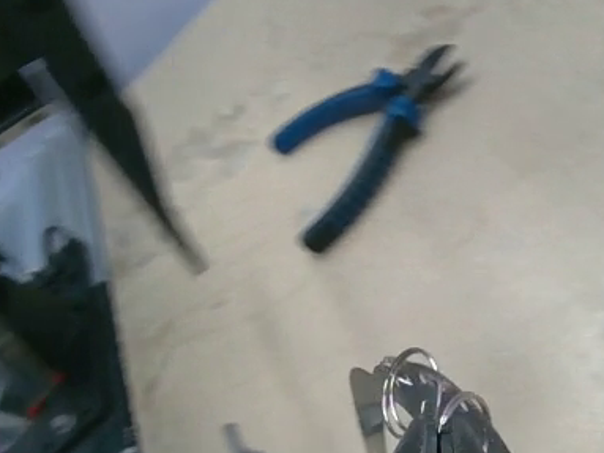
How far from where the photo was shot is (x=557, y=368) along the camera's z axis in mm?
293

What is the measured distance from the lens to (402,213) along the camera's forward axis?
1.332 feet

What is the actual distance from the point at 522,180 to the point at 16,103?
23.3 centimetres

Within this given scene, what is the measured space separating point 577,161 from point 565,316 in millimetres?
86

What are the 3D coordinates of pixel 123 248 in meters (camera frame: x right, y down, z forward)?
(-0.142, 0.020, 0.608)

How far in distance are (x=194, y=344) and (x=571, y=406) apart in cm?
27.5

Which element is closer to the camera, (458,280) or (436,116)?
(458,280)

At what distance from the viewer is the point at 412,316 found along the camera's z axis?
36.6 cm

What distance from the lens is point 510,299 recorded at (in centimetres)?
32.8

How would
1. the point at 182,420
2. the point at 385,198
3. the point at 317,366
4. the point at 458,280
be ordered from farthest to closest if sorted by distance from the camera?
the point at 182,420, the point at 385,198, the point at 317,366, the point at 458,280

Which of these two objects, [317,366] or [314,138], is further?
[314,138]

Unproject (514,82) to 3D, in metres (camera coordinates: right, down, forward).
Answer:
(0.124, -0.085, 0.394)

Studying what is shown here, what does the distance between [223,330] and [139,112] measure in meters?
0.308

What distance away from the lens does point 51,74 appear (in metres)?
0.238

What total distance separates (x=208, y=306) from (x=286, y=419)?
12.3cm

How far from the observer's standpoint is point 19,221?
0.762 meters

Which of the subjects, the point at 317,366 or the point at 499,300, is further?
the point at 317,366

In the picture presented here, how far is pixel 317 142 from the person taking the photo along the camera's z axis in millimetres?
494

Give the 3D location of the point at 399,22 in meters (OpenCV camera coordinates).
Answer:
(0.071, -0.144, 0.496)

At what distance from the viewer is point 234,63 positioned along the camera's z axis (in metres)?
0.627

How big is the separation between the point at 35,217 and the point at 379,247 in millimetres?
449

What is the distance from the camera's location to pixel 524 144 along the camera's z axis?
0.368m

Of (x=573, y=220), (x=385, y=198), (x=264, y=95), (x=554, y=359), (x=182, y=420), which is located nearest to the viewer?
(x=554, y=359)
